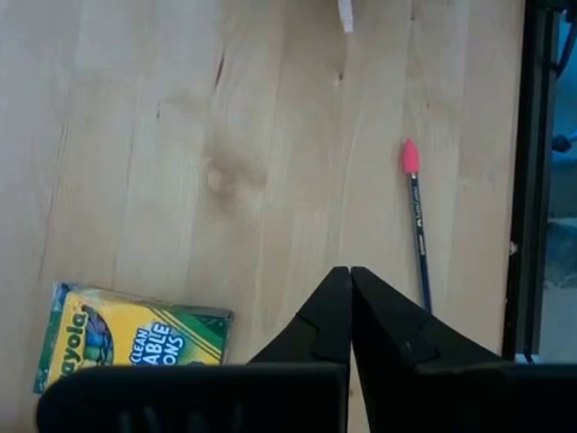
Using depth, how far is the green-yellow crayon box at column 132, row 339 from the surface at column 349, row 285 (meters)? 0.18 meters
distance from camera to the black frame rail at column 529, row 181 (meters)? 0.29 meters
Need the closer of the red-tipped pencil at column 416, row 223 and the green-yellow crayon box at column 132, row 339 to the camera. the green-yellow crayon box
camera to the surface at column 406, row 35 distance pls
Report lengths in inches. 12 inches
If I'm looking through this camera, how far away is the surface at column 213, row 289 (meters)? 0.27 meters
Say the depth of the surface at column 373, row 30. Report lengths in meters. 0.29 meters
